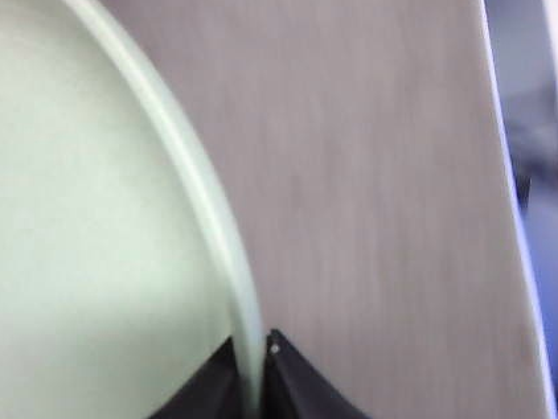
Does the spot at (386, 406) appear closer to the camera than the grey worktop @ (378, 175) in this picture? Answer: Yes
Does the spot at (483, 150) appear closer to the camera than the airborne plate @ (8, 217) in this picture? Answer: No
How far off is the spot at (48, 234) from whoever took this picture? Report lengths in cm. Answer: 15.6 centimetres
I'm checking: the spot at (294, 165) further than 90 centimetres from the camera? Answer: No
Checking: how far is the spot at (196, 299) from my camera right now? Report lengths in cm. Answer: 13.7 centimetres
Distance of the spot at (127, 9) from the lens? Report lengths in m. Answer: 0.518 metres
